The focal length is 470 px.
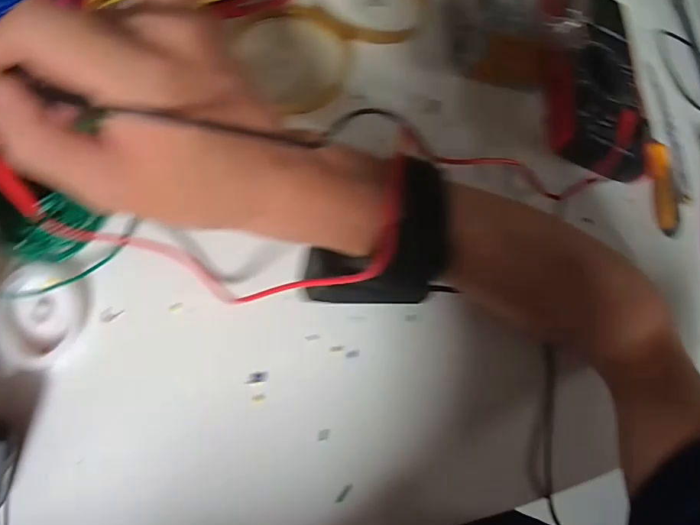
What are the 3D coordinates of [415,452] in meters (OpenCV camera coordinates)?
(0.044, 0.114, 0.270)

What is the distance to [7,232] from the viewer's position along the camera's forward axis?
0.810 ft

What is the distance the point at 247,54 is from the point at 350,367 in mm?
214

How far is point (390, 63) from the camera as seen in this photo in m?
0.316

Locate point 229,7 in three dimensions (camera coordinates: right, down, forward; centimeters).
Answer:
(-7.7, -18.6, 29.7)

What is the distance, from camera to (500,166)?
307 mm

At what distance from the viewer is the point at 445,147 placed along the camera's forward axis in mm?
315

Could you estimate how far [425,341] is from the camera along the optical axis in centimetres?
28.6

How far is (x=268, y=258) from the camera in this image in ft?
0.918

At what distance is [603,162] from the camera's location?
30.5 cm

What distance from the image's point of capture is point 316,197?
7.55 inches

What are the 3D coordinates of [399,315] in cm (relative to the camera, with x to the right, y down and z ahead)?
(3.1, 3.2, 28.4)

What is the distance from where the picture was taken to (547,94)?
323 millimetres
